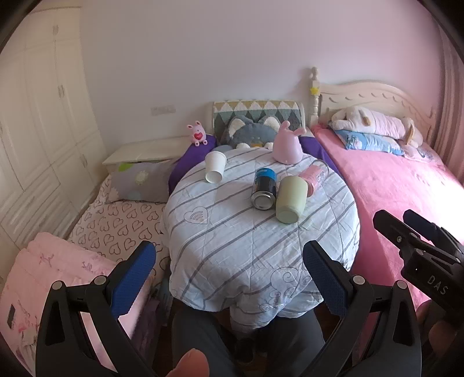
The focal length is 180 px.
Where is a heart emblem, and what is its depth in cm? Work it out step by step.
Pixel: (199, 216)
Edges: (184, 215), (207, 215)
Span in the image = 207 - 184 = 23 px
True span ≈ 6.2 cm
Distance = focal length · true span / span in the image = 180 · 6.2 / 23 = 48.5 cm
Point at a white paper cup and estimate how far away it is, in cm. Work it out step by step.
Pixel: (215, 160)
Edges: (216, 150), (216, 183)
Span in the image = 183 - 150 = 33 px
True span ≈ 11.0 cm
Distance = focal length · true span / span in the image = 180 · 11.0 / 33 = 60.0 cm
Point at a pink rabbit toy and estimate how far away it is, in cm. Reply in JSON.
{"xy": [287, 151], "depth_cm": 58.7}
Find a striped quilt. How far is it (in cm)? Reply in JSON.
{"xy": [234, 258], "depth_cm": 35.0}
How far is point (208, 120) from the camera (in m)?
1.282
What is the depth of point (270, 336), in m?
0.368
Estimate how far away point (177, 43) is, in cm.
105.3
